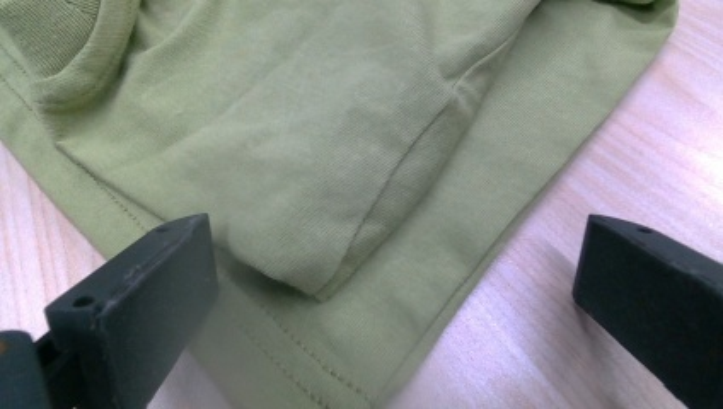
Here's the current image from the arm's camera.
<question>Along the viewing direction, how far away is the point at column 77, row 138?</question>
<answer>Its depth is about 12 cm.</answer>
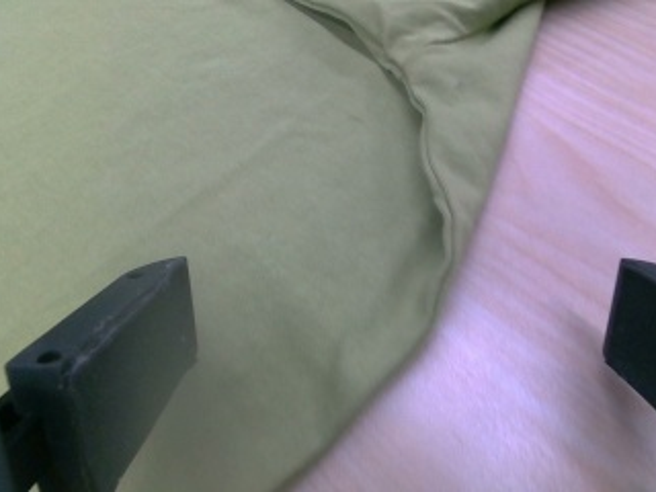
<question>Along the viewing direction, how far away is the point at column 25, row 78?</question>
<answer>Its depth is about 18 cm.</answer>
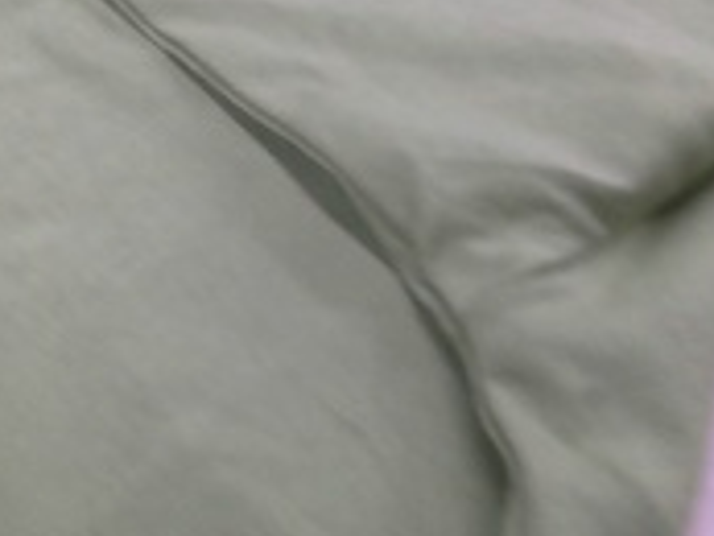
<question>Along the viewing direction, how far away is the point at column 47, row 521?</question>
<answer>Its depth is about 12 cm.</answer>
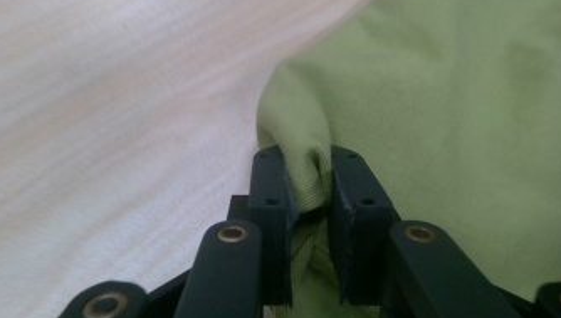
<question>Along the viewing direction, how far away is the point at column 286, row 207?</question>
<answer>Its depth is about 8 cm.</answer>
